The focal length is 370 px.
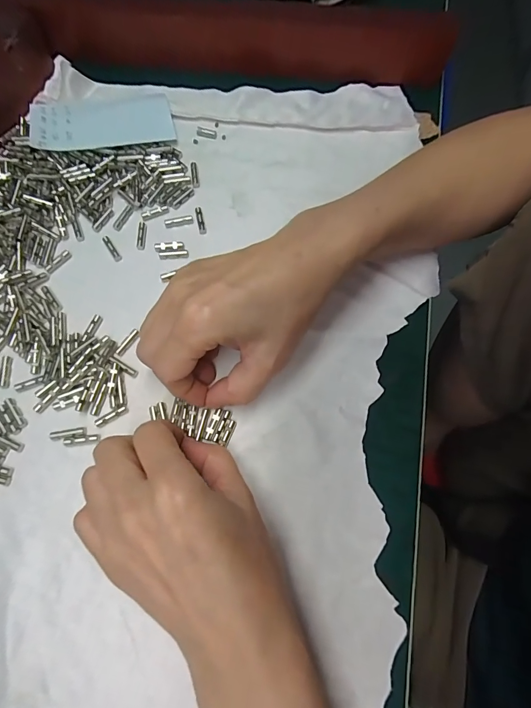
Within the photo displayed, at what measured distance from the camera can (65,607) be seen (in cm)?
17.9

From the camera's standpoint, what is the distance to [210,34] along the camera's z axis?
1.010 feet

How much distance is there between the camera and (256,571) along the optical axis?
149 millimetres

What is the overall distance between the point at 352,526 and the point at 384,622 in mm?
47

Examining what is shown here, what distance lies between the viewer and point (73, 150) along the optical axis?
0.273m

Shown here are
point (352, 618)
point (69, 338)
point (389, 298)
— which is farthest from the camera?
point (389, 298)

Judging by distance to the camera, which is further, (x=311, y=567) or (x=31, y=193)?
(x=31, y=193)

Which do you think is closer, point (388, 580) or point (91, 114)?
point (388, 580)

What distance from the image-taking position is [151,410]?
0.216 m

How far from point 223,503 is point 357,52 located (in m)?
0.351

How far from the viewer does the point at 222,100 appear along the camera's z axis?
314 mm

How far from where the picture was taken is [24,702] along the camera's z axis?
0.528 ft

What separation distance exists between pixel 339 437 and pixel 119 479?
126 millimetres

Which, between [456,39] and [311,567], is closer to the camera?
[311,567]

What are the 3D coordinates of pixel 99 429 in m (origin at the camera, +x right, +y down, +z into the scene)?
(-0.100, 0.046, 0.213)

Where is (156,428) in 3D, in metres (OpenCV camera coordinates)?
(-0.052, 0.036, 0.170)

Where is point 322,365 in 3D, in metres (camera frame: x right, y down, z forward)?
(0.035, 0.009, 0.235)

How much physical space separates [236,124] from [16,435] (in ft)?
0.915

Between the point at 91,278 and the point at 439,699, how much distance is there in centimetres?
46.2

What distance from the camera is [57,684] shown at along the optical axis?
167 mm

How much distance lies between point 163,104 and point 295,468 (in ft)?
0.985

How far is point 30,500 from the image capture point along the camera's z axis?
0.197 meters

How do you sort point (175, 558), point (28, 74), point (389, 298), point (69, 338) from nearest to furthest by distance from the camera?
point (175, 558)
point (69, 338)
point (389, 298)
point (28, 74)
